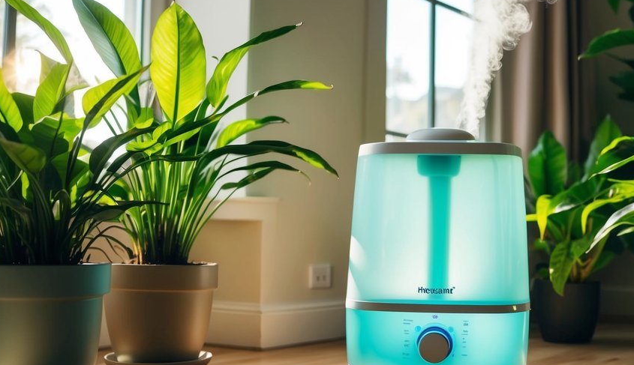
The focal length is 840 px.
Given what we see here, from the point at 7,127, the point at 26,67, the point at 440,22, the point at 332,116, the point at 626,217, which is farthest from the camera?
the point at 440,22

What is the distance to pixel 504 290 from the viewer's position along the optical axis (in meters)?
1.70

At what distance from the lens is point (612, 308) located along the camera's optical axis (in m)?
3.84

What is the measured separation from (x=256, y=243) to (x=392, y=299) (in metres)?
0.88

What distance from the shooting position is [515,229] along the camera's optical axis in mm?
1739

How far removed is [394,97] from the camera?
124 inches

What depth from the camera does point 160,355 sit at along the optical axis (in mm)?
1977

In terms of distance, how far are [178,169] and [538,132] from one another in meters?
2.05

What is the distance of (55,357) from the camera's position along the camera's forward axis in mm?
1594

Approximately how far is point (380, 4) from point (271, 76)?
0.58 metres

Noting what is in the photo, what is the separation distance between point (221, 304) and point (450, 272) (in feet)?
3.47

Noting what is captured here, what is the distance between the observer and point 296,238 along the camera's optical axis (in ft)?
8.67

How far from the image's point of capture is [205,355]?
6.83ft

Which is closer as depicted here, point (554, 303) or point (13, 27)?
point (13, 27)

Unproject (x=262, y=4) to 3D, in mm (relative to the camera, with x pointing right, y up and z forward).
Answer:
(-164, 536, 2529)

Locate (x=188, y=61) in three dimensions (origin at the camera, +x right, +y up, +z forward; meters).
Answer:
(-0.29, 0.27, 1.89)

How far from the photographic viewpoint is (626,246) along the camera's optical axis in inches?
115

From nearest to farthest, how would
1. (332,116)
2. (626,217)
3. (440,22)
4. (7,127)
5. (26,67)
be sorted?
(7,127)
(626,217)
(26,67)
(332,116)
(440,22)

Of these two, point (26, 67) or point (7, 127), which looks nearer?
point (7, 127)

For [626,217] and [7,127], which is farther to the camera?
[626,217]

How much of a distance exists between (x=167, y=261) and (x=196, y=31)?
1.80ft

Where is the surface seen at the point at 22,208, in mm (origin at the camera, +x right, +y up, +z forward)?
(-517, -46, 1513)

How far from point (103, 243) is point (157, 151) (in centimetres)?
71
